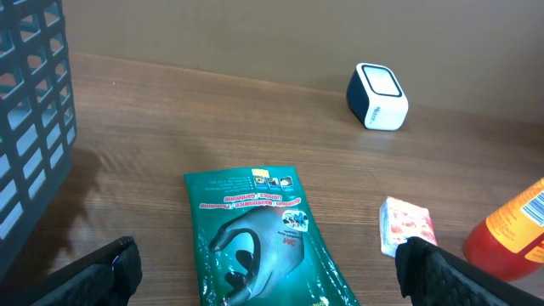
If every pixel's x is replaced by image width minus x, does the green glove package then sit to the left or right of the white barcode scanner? right
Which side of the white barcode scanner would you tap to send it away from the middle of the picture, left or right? left
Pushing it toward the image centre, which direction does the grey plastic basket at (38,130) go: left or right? right
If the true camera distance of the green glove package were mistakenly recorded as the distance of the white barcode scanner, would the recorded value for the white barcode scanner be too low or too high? too low
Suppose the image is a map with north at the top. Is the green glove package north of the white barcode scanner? no
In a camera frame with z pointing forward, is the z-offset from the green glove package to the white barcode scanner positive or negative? positive
